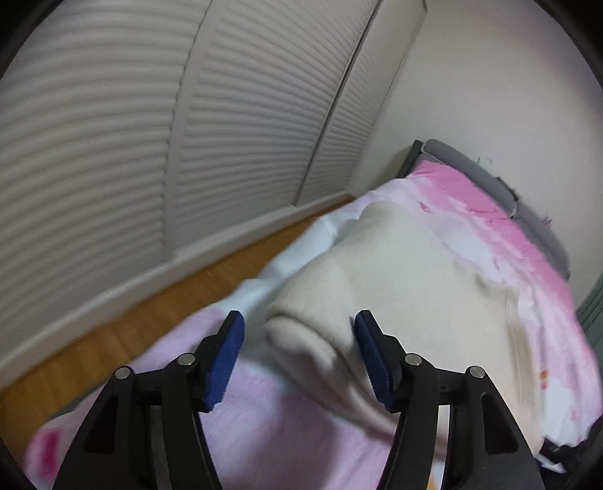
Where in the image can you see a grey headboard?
(539, 234)

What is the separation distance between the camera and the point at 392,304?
138 mm

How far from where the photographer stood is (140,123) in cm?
38.4

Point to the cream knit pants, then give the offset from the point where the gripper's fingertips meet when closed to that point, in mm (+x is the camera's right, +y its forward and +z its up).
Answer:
(407, 287), offset (80, 24, 12)

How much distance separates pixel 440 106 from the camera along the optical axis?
1.402 m

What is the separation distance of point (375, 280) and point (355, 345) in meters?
0.059

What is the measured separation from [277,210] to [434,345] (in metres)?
1.232

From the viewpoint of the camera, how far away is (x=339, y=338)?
0.095m

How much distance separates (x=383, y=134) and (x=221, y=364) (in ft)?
7.233

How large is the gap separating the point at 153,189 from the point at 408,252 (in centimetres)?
63.9

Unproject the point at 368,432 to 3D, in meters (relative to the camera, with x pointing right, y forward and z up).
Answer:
(0.036, 0.088, -0.089)

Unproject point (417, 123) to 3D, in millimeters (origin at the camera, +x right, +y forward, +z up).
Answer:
(1044, 1578, 1153)

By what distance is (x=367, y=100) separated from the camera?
4.435 feet

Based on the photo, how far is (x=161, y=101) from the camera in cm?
39.3

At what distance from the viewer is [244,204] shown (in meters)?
0.989

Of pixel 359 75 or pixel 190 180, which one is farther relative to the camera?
pixel 359 75

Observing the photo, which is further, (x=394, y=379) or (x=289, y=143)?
(x=289, y=143)

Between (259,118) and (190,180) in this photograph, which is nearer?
(190,180)

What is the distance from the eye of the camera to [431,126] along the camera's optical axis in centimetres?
152.2
